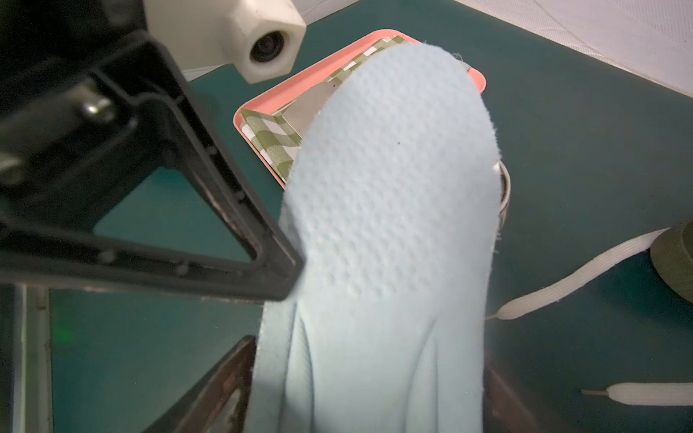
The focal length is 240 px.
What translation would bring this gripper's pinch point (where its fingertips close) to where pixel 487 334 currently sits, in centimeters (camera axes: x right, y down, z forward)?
(11.6, 4.6, 11.1)

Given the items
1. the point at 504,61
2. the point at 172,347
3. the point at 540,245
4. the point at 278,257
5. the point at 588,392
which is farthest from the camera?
the point at 504,61

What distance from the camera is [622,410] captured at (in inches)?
6.94

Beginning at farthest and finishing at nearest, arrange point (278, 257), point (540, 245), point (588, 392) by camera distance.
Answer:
1. point (540, 245)
2. point (588, 392)
3. point (278, 257)

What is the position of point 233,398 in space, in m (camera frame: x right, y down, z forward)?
(-0.034, 0.051, 0.071)

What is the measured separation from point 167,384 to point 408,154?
26.3 centimetres

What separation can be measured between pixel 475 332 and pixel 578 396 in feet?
0.672

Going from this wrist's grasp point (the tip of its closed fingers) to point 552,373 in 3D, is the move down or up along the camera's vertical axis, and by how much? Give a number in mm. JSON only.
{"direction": "down", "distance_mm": 67}

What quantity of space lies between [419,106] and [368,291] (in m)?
0.057

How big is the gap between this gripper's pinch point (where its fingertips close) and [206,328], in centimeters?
19.2

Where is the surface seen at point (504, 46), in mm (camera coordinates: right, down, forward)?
(266, -268, 419)

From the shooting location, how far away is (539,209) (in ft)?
0.851

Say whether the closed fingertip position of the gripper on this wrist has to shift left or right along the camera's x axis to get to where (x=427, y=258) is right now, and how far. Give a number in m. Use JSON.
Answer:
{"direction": "right", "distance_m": 0.021}

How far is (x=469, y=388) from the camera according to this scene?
63 millimetres

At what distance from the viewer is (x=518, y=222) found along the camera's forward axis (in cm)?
25.4

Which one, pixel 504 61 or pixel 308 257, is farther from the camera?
pixel 504 61

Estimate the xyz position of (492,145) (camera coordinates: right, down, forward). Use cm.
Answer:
(4.5, -2.0, 7.7)

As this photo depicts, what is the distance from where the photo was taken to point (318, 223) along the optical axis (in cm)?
7.0

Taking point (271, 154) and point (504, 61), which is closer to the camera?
point (271, 154)

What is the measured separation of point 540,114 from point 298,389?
41.6cm

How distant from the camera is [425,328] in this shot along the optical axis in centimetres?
6.5

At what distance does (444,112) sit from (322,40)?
0.502 metres

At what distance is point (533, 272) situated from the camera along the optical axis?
0.748 feet

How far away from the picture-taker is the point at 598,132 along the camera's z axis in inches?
12.08

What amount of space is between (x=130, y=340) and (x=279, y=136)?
24.6 cm

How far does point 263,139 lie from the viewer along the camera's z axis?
288mm
